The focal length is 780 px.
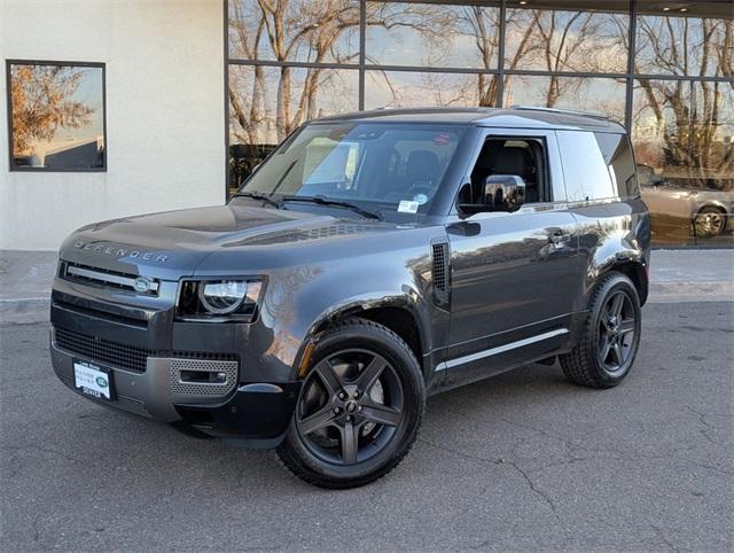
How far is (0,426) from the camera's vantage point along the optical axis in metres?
4.68

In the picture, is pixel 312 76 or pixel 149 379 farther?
pixel 312 76

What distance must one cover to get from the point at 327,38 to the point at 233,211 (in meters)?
8.10

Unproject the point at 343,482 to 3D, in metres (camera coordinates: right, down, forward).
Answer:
(-0.12, 1.01, 3.85)

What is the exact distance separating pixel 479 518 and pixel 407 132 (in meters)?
2.33

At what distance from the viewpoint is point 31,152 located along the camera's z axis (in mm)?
11289

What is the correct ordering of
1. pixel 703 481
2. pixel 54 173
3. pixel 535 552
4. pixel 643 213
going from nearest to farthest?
pixel 535 552
pixel 703 481
pixel 643 213
pixel 54 173

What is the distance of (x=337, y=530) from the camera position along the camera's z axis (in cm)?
348

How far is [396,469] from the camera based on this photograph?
4.16 m

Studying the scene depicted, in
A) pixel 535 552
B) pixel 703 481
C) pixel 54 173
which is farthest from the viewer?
pixel 54 173

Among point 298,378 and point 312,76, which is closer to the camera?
point 298,378

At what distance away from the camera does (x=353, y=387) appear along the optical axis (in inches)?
153

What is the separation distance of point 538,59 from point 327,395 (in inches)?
407

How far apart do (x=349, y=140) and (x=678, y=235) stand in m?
10.0

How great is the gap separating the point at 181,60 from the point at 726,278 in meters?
8.17

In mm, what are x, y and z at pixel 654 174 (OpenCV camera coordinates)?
(4846, -1712, 13188)

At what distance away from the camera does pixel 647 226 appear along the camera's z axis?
6059 mm

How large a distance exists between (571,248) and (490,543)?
2.36 m

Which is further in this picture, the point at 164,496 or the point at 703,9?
the point at 703,9

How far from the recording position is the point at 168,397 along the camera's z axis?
11.4ft

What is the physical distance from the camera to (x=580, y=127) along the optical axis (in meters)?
5.61

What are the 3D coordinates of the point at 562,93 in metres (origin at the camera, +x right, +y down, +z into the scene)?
(3.24, -3.03, 12.96)

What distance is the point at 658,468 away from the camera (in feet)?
13.9
